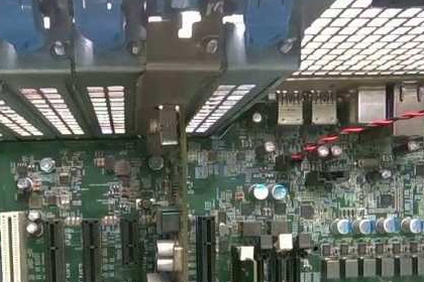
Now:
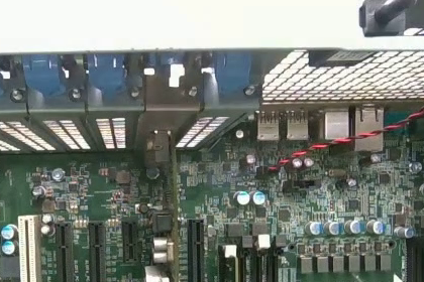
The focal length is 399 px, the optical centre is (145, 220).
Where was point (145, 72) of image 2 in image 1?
[150, 20]
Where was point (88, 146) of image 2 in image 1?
[81, 130]
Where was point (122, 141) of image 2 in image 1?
[121, 124]
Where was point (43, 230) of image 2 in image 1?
[30, 228]
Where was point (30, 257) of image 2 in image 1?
[14, 260]
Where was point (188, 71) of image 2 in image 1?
[205, 18]
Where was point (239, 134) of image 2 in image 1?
[257, 118]
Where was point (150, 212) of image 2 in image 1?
[154, 208]
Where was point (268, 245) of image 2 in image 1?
[290, 246]
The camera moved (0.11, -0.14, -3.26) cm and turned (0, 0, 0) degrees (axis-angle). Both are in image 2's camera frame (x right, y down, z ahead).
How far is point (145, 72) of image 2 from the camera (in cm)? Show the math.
In image 1: (150, 20)
Lens distortion: small
Corrected for the turn = (150, 20) rotated by (0, 0, 0) degrees = (150, 20)
Disparity in y = 20 - 72 = -52 px
Pixels from centre = 20 - 220 = -200 px
Depth = (focal length * move down - pixels from centre * move ahead) / disparity = (399 * (-0.14) - (-200) * (-3.26)) / (-52) = (-55.86 - 652) / (-52) = -707.86 / (-52) = 13.6 cm
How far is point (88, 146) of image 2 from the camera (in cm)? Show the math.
In image 1: (81, 130)
Lens distortion: small
Corrected for the turn = (81, 130) rotated by (0, 0, 0) degrees = (81, 130)
Disparity in y = 130 - 146 = -16 px
Pixels from centre = 130 - 220 = -90 px
Depth = (focal length * move down - pixels from centre * move ahead) / disparity = (399 * (-0.14) - (-90) * (-3.26)) / (-16) = (-55.86 - 293.4) / (-16) = -349.26 / (-16) = 21.8 cm
